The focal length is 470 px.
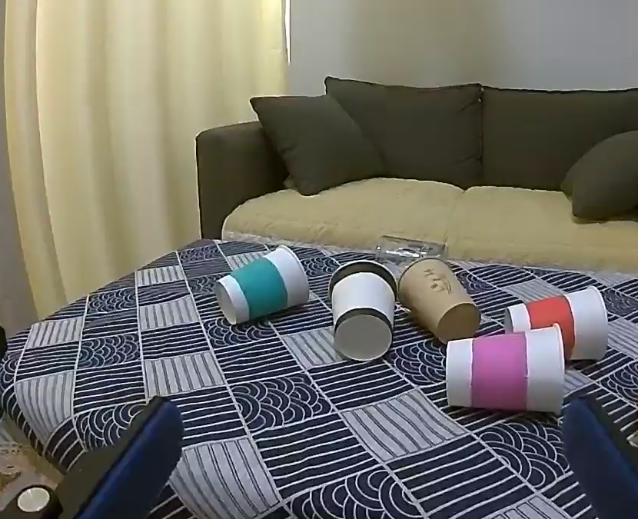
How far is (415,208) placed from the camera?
3.831 feet

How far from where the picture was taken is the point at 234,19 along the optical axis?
158.3cm

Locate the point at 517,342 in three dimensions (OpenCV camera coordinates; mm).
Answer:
(153, 64, 338)

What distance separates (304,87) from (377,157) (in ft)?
1.779

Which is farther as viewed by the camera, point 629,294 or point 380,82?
point 380,82

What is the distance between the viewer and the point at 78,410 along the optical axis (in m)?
0.376

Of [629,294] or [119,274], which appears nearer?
[629,294]

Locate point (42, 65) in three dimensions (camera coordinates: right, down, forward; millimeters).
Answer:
(-663, -454, 907)

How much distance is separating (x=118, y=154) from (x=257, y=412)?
3.444ft

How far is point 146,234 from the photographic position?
52.79 inches

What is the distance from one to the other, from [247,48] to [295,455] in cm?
167.9

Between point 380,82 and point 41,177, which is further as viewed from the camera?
point 380,82

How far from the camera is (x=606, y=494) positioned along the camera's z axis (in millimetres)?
74

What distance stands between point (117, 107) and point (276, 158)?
494 millimetres

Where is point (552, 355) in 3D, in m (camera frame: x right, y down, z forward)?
(0.173, 0.072, 0.317)

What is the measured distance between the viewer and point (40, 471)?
1.420 ft

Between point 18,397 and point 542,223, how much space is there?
1.033m

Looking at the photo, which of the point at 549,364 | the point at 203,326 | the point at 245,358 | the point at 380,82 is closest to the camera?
the point at 549,364

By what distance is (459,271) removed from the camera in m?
0.672

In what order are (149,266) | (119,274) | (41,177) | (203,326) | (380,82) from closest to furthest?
(203,326) < (149,266) < (41,177) < (119,274) < (380,82)

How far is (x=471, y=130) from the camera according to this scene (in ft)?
4.721

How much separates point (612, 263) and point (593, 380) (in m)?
0.608

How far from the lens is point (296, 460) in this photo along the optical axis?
321 millimetres
